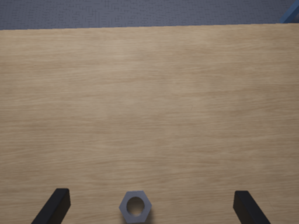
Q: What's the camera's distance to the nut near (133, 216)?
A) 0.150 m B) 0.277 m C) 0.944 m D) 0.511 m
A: B
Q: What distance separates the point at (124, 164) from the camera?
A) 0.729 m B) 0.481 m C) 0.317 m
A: C
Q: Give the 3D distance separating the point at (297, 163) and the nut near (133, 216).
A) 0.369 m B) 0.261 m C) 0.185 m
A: B
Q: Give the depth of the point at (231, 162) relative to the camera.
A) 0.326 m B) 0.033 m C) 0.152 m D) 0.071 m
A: A
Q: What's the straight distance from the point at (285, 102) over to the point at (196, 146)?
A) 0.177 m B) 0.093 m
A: A
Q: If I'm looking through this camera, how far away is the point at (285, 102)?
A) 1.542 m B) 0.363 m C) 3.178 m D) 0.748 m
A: B
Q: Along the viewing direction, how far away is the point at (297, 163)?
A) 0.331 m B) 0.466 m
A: A
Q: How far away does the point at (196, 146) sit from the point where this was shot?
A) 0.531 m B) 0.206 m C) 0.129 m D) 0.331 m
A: D
